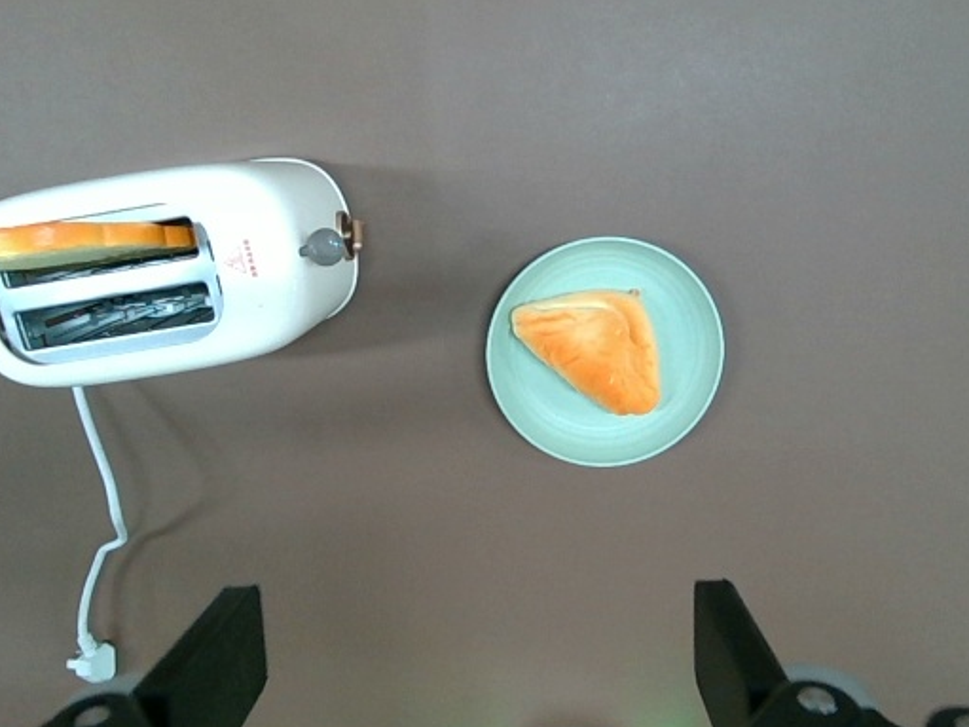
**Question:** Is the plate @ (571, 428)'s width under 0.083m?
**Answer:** no

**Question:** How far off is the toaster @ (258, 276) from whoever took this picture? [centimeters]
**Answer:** The depth is 46cm.

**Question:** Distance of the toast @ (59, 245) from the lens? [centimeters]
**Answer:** 39cm or so.

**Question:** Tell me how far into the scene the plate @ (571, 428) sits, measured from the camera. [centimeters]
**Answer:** Roughly 64cm from the viewpoint.

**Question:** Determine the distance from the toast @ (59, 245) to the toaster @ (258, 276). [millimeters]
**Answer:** They're about 108mm apart.

